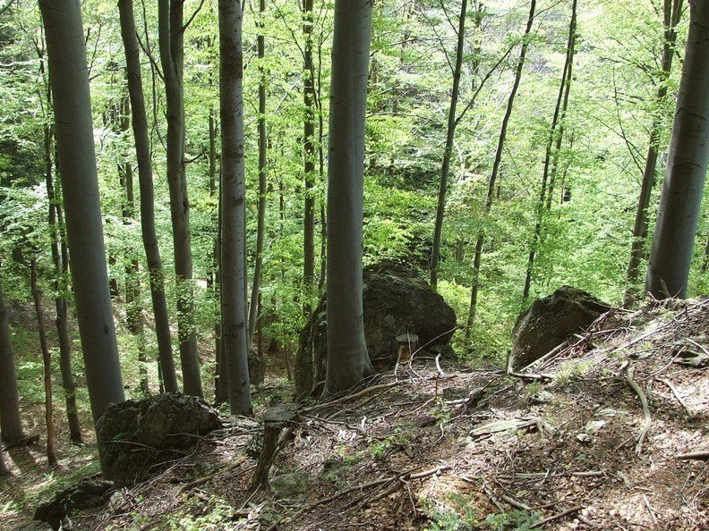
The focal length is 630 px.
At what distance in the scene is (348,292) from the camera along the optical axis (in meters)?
6.43

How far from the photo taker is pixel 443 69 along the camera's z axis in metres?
16.7

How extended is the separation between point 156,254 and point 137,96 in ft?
7.56

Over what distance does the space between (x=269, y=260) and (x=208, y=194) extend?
246cm

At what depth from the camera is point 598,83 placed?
16.9m

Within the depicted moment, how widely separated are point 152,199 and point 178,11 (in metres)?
2.68

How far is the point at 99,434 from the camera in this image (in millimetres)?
6194

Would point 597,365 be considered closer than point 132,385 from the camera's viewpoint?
Yes

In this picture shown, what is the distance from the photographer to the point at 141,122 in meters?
9.18

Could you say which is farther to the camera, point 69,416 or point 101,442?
point 69,416

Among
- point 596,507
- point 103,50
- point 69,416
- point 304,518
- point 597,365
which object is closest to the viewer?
point 596,507

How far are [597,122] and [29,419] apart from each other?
52.4 feet

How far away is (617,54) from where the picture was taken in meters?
15.9

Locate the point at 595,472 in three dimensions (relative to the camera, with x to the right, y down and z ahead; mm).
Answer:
(1422, 1227, 3698)

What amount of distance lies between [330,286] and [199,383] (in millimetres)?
5679

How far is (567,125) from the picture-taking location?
1584 centimetres

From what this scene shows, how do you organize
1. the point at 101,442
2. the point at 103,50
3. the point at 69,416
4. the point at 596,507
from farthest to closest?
the point at 103,50 → the point at 69,416 → the point at 101,442 → the point at 596,507

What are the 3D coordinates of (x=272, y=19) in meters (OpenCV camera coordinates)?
(-1.56, -4.62, 12.32)

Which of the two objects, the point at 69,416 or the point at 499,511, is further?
the point at 69,416

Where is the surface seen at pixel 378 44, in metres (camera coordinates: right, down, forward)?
(0.42, -4.04, 12.01)

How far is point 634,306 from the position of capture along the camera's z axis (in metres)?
7.46

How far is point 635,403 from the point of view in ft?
14.4

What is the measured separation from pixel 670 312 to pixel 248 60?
9.25 metres
